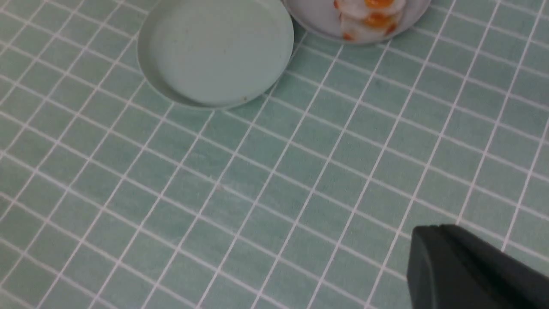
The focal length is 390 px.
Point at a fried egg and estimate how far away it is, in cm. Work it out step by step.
Position in the image: (357, 32)
Edge pixels: (341, 28), (397, 26)
Size in the image = √((397 - 341)² + (28 - 26)²) = 56 px
True size ≈ 6.6 cm
Depth = focal length · true size / size in the image = 390 · 6.6 / 56 = 46.0 cm
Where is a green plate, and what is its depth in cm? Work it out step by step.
Position in the image: (216, 43)
Edge pixels: (137, 54), (290, 54)
Size in the image = 290 - 137 = 153 px
True size ≈ 18.6 cm
Depth = focal length · true size / size in the image = 390 · 18.6 / 153 = 47.4 cm
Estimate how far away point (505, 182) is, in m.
0.408
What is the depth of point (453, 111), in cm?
43.9
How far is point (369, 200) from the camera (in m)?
0.412
